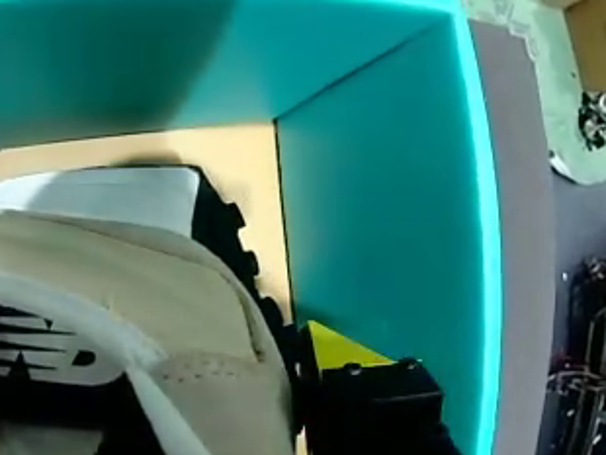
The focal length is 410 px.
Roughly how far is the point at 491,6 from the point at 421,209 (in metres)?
1.73

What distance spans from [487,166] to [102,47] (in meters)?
0.10

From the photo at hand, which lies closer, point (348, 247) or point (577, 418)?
point (348, 247)

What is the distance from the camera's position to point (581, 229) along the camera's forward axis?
169.1 cm

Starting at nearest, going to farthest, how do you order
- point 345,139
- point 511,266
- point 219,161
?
1. point 345,139
2. point 219,161
3. point 511,266

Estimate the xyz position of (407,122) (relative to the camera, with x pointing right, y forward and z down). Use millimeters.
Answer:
(32, 120, -31)

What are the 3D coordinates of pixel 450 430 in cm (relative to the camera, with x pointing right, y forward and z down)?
(4.9, 11.9, 6.8)

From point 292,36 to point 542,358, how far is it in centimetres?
40.2

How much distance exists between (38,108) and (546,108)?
1.89 meters

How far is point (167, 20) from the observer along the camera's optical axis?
80 mm

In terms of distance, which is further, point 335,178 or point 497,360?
point 335,178

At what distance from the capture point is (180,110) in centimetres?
16.0

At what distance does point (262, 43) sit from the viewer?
0.344ft

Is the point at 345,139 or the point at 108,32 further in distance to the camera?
the point at 345,139

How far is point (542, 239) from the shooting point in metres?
0.34

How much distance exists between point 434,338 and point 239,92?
11.1cm

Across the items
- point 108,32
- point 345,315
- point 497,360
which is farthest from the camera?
point 345,315

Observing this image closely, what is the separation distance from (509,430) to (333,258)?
12.51 inches

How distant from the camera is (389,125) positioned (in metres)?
0.13

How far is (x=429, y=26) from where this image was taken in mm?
102

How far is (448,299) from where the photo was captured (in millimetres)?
116

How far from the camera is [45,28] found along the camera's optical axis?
69 mm

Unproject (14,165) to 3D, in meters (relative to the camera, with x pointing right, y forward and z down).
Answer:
(-0.137, 0.162, -0.026)
